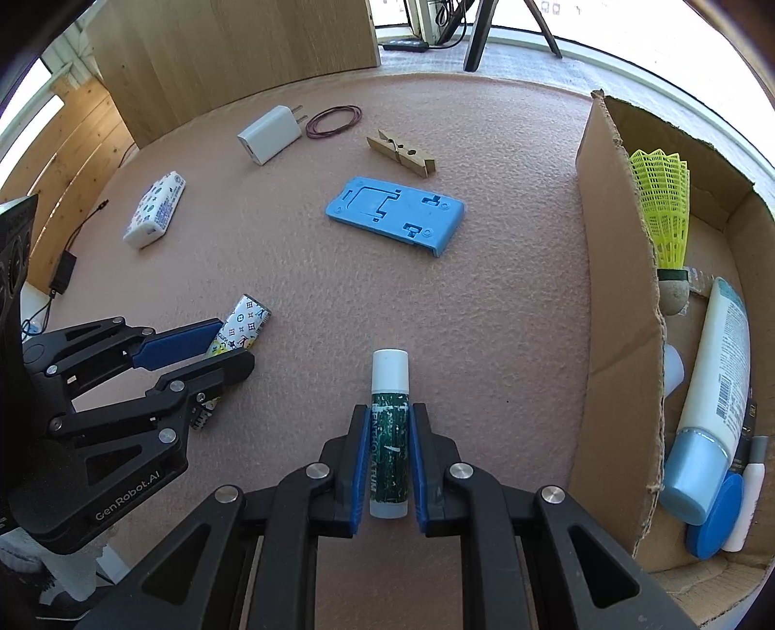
1. With 12 o'clock as straight ahead, which is closer to the direction of the cardboard box near (628, 429) for a viewer at the camera looking where it looks: 9 o'clock or 3 o'clock?
3 o'clock
2. If this photo were printed on thin paper and viewed from the back against a light, which side would the cardboard box near (628, 429) be on, left or right?
left
